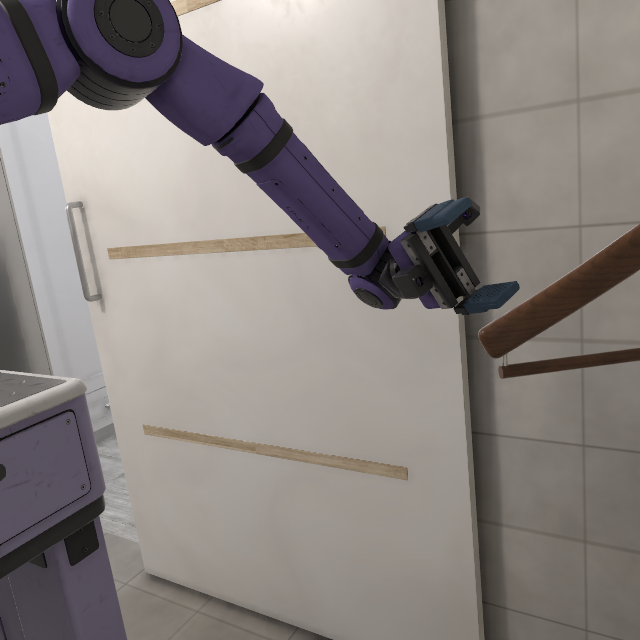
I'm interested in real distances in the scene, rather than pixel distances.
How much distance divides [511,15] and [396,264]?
54.1cm

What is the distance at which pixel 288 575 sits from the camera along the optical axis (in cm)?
144.0

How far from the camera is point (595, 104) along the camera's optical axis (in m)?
0.889

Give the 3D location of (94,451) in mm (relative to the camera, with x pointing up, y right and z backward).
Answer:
(-138, -236, -590)

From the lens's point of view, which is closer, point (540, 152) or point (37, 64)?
point (37, 64)

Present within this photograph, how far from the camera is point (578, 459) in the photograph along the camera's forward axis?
1.043 m

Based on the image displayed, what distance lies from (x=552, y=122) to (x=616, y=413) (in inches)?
20.16

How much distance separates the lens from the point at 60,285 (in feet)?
8.669

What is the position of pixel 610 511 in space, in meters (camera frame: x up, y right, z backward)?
(-0.353, 0.535, -1.036)

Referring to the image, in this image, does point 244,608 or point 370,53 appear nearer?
point 370,53

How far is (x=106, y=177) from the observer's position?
1.415 metres

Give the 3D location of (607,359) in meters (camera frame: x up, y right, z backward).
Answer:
(-0.034, 0.245, -0.479)

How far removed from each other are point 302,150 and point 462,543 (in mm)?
886

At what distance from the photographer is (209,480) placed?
1504 millimetres

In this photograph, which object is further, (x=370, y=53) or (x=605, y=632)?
(x=605, y=632)

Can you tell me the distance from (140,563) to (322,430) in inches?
39.02

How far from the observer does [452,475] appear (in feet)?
3.686

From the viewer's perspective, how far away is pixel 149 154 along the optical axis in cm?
132.2

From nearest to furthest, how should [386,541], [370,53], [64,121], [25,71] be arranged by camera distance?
[25,71] < [370,53] < [386,541] < [64,121]

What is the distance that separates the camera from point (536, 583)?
1.150m

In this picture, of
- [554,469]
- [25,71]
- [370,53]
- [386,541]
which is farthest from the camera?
[386,541]

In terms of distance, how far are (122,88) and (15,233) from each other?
229.2 centimetres

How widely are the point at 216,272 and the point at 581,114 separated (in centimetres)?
80.5
